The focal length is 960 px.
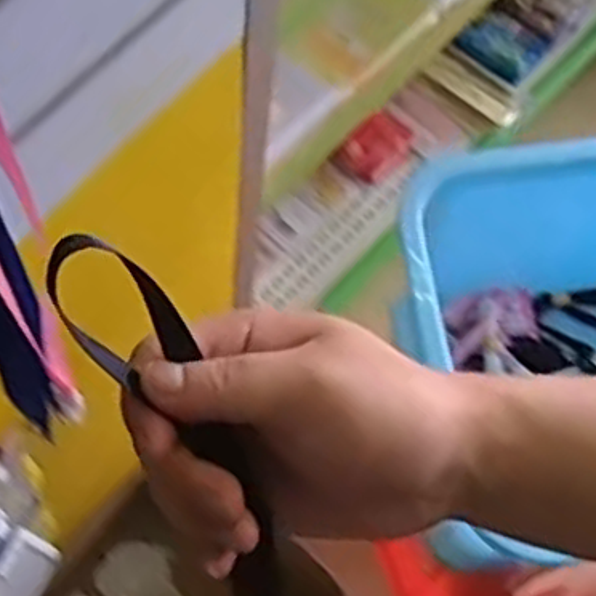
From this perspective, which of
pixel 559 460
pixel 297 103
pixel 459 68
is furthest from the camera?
pixel 459 68

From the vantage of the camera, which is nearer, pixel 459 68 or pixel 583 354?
pixel 583 354

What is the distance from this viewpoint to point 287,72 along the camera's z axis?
112.9 centimetres

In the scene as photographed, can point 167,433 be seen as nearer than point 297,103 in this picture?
Yes

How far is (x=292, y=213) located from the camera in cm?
148.3

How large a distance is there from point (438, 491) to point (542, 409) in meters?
0.04

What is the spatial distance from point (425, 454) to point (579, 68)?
6.043ft

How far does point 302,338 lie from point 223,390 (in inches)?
1.39

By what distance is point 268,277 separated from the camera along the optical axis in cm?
143.8

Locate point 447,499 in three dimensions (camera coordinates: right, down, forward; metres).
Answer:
(0.050, 0.068, 0.328)

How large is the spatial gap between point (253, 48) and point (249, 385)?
0.55m

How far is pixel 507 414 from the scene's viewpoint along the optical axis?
12.91 inches

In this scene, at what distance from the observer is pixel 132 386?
298 mm

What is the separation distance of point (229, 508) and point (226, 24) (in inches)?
19.64

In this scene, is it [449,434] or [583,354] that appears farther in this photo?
[583,354]

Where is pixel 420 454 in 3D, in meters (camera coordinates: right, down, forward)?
(0.039, 0.051, 0.315)

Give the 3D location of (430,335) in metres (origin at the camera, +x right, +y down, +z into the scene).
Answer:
(0.104, 0.032, 0.789)

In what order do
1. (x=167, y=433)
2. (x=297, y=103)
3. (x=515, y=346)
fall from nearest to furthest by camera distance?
(x=167, y=433) < (x=515, y=346) < (x=297, y=103)

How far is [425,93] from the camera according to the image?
159.4 cm

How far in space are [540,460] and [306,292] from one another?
112.7cm

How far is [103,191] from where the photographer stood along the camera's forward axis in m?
0.87

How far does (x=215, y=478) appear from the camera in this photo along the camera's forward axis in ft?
0.99

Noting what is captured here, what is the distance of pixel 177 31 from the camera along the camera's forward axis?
712mm
